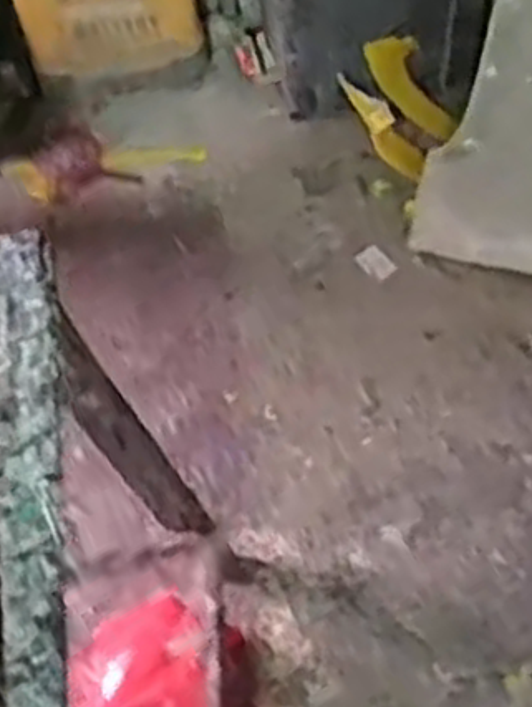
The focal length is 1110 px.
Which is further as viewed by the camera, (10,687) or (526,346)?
(526,346)

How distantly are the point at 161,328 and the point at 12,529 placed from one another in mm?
995

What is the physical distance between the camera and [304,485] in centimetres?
167.0

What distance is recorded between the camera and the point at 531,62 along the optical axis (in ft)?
5.01

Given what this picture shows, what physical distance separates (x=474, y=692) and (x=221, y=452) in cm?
48.7

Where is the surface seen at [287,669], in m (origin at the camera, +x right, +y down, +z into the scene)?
(0.032, 0.416, 1.556)

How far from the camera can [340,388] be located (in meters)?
1.75

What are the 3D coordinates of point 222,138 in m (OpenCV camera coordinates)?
(-0.081, -0.398, 2.033)

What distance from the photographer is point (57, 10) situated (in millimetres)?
1877

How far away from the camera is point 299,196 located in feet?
6.33

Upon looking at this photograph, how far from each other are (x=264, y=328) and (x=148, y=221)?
0.918ft

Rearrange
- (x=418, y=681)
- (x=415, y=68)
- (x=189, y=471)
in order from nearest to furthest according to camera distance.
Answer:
(x=418, y=681)
(x=189, y=471)
(x=415, y=68)

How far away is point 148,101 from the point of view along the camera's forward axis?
2.05 m

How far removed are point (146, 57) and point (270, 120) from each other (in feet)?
0.83

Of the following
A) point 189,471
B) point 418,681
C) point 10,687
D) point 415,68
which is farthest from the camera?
point 415,68

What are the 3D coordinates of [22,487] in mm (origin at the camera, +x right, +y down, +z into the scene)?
(-170, 92, 815)

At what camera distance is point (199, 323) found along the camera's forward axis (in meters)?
1.78

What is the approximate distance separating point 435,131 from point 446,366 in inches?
18.83

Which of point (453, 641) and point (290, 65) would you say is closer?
point (453, 641)

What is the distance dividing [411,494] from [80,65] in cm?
96.2

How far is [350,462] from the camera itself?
1.68 m

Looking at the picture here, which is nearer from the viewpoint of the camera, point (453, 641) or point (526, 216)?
point (453, 641)

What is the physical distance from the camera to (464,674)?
1.51 m
